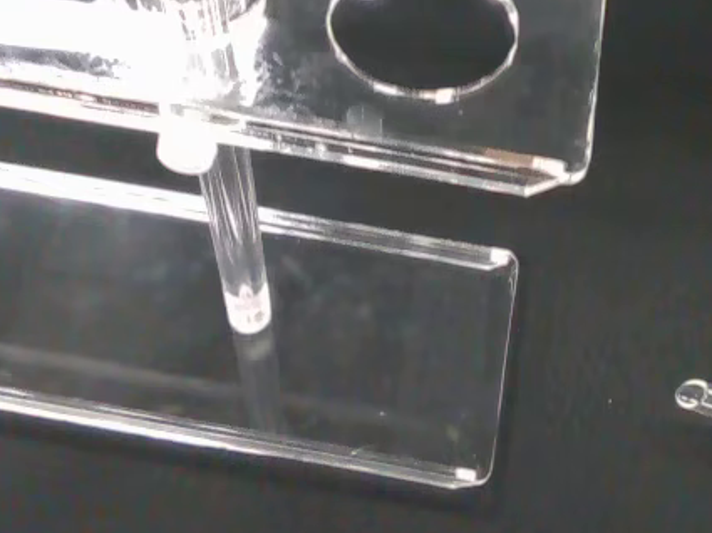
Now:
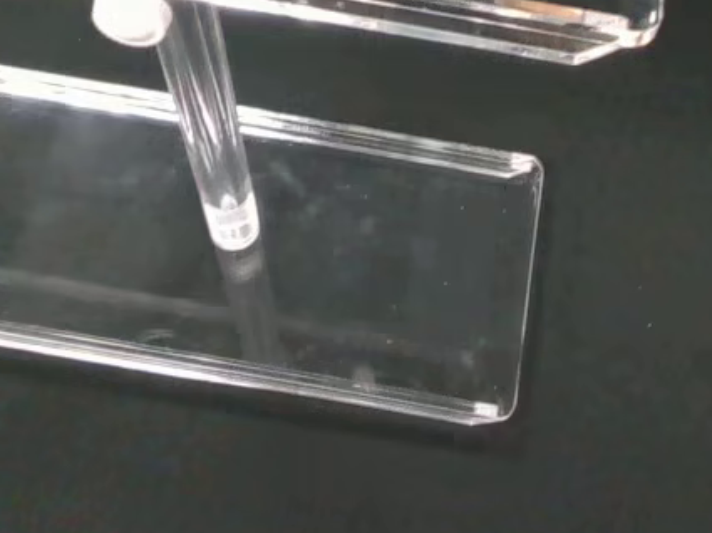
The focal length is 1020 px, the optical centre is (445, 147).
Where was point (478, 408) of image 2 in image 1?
[459, 473]
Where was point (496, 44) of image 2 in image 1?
[467, 179]
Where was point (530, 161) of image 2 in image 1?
[506, 256]
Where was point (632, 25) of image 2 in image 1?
[567, 168]
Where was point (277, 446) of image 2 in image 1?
[284, 507]
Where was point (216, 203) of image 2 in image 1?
[235, 293]
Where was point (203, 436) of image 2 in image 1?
[220, 498]
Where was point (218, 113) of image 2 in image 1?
[243, 219]
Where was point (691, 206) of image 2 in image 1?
[646, 295]
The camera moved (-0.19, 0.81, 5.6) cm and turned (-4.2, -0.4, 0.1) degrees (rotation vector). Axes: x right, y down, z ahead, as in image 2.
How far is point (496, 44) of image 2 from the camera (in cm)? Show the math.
In image 1: (467, 179)
Lens distortion: small
With the camera's turn undone = (467, 179) rotated by (4.2, 0.4, -0.1) degrees = (474, 104)
Shift in y = 104 - 44 = 60 px
Pixels from centre = 104 - 147 = -43 px
Depth = (focal length * move down - pixels from centre * move ahead) / shift = (1020 * 0.81 - (-43) * 5.6) / 60 = (826.2 - (-240.8)) / 60 = 1067 / 60 = 17.8 cm
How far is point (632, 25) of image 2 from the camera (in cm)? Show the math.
In image 1: (567, 168)
Lens distortion: small
With the camera's turn undone = (567, 168) rotated by (4.2, 0.4, -0.1) degrees = (574, 93)
Shift in y = 93 - 25 = 68 px
Pixels from centre = 93 - 147 = -54 px
Depth = (focal length * move down - pixels from centre * move ahead) / shift = (1020 * 0.81 - (-54) * 5.6) / 68 = (826.2 - (-302.4)) / 68 = 1128.6 / 68 = 16.6 cm
